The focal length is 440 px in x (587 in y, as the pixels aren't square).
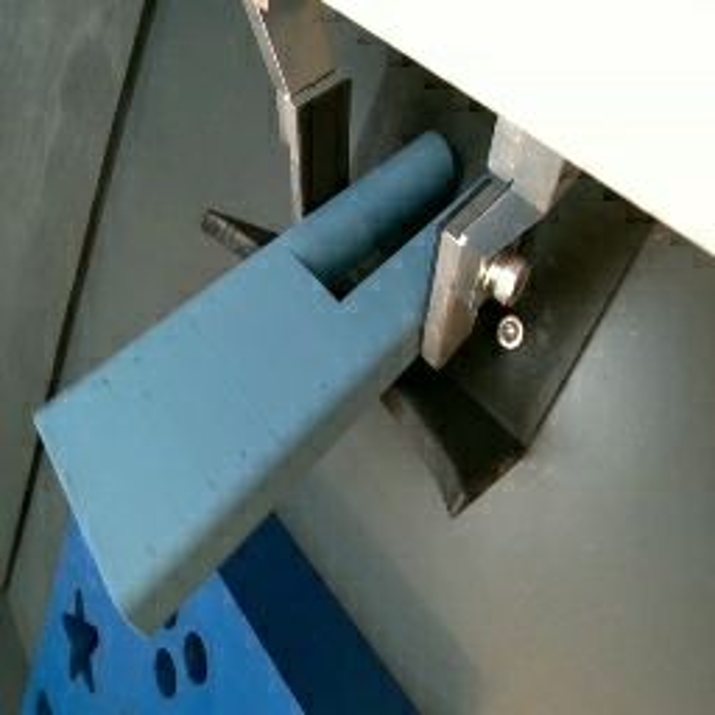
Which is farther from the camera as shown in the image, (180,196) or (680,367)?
(180,196)

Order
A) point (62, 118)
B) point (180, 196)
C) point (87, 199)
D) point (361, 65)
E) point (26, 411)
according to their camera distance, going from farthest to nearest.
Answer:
point (26, 411) > point (87, 199) > point (62, 118) > point (180, 196) > point (361, 65)

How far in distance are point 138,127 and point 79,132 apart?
44mm

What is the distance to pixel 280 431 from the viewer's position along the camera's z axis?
4.67 inches

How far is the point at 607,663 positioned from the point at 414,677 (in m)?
0.08

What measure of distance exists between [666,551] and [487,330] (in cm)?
8.2

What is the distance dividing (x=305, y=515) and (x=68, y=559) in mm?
163

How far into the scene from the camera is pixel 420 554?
19.5 centimetres

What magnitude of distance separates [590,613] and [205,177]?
26.7cm

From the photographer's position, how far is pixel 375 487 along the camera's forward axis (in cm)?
20.8

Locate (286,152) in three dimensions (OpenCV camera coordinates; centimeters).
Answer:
(-3.5, -8.6, 24.0)

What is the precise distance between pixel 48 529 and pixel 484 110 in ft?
1.45

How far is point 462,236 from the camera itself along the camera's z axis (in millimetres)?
112

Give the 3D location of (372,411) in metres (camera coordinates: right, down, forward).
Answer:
(0.011, 0.018, 0.209)

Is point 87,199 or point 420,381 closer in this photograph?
point 420,381

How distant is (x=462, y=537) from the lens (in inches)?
7.28

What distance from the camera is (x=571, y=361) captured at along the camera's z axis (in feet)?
0.51

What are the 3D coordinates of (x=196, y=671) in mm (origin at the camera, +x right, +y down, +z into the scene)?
(-73, 113, 209)

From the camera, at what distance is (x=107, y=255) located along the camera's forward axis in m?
0.34

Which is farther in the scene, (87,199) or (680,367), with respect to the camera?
(87,199)

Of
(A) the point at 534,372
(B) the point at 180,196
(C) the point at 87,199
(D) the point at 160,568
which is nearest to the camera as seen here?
(D) the point at 160,568

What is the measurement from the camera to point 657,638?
14.7 cm

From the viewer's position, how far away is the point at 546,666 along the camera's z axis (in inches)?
6.55
